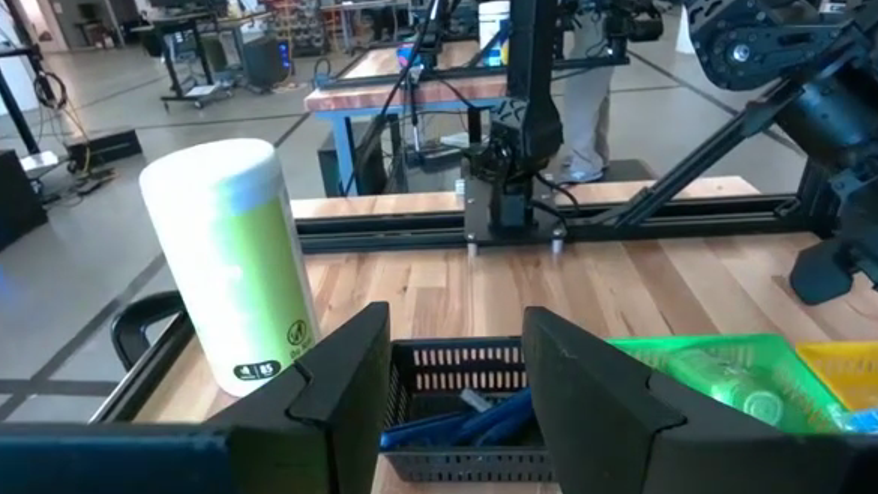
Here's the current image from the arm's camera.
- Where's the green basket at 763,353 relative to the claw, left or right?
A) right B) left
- A) right
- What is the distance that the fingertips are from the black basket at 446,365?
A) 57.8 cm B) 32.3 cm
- B) 32.3 cm
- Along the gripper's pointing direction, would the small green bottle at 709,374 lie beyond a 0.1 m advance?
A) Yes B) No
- A) Yes
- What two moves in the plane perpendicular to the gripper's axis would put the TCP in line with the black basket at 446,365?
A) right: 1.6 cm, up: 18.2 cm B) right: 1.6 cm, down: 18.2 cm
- B) right: 1.6 cm, down: 18.2 cm
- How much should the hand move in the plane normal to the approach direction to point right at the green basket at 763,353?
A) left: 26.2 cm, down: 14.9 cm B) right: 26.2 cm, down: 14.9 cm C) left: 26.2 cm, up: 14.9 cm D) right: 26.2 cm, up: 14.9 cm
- B) right: 26.2 cm, down: 14.9 cm
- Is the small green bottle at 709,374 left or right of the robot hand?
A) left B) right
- B) right
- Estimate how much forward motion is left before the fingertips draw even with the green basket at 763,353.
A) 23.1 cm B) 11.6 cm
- A) 23.1 cm
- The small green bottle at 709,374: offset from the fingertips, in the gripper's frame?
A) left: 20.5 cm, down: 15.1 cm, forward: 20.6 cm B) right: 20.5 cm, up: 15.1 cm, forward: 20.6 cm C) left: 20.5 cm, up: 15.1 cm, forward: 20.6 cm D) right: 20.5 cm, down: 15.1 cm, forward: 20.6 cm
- D) right: 20.5 cm, down: 15.1 cm, forward: 20.6 cm
